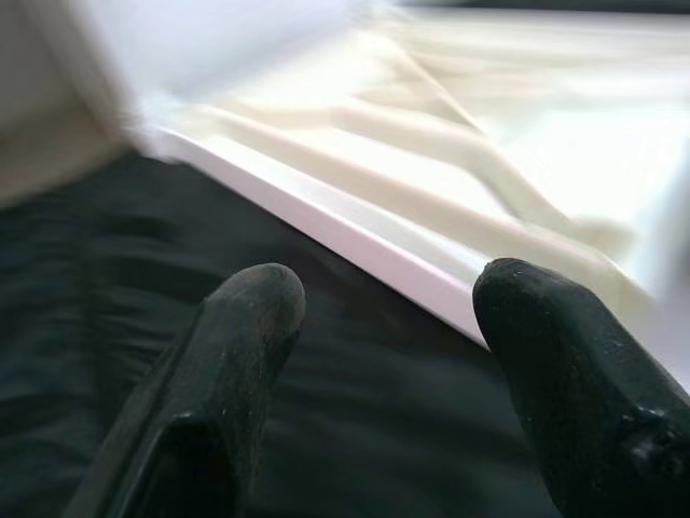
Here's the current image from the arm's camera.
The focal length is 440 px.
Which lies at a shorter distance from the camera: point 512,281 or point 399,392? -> point 512,281
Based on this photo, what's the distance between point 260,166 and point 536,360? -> 31.6 centimeters
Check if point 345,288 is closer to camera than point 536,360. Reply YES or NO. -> NO
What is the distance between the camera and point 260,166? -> 35.9 centimeters
